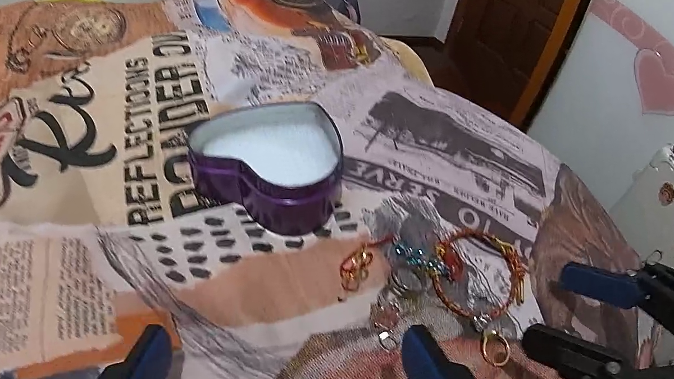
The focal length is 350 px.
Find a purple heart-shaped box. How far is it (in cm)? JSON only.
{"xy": [271, 159], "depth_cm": 21.3}
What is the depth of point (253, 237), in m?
0.199
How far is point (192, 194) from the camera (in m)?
0.224
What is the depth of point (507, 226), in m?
0.202
